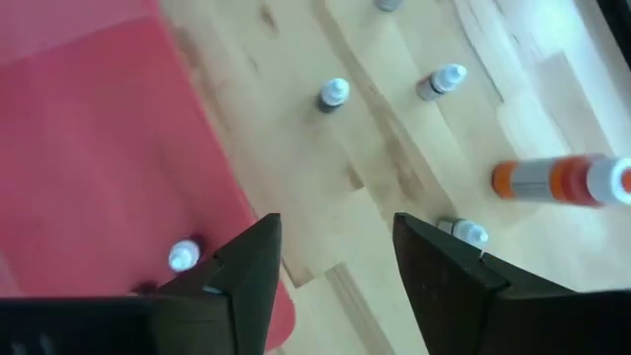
To shift the view from the small bottle at (441, 83) toward the whitish cap at (609, 169), should the camera pan right or left? right
Relative to the small bottle at (441, 83), does the gripper go toward or away from it when sliding slightly right in the camera's view? toward
